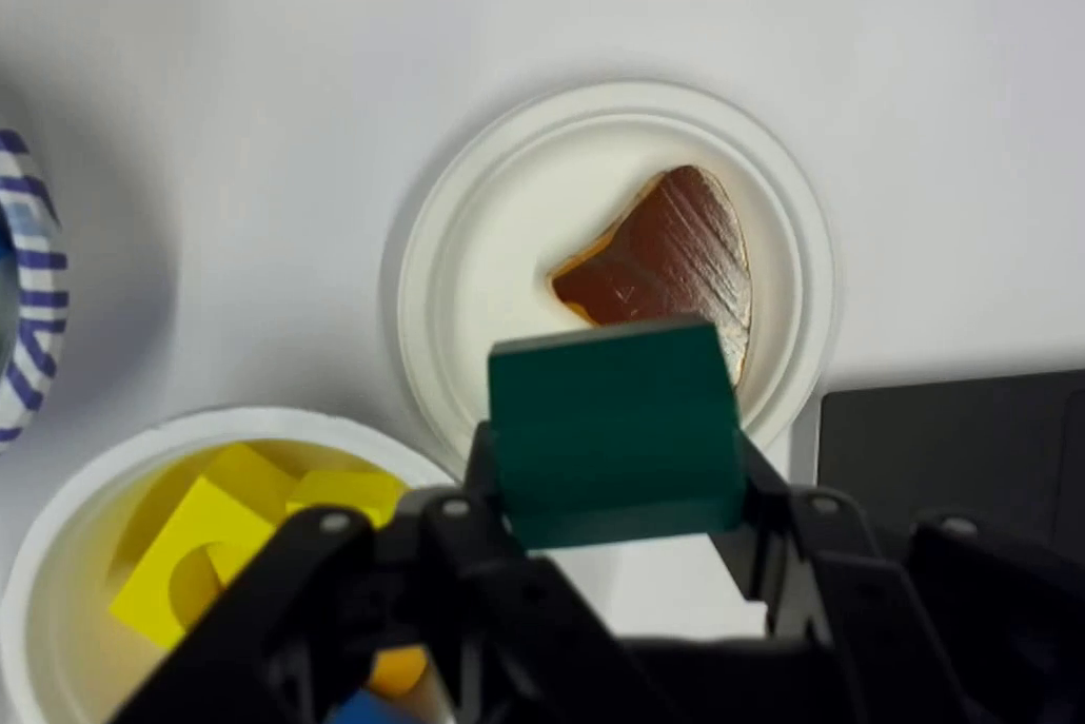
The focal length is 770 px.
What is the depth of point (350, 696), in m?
0.12
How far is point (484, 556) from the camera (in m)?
0.11
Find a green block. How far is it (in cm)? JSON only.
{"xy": [617, 427], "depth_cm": 13.7}
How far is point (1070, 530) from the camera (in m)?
0.32
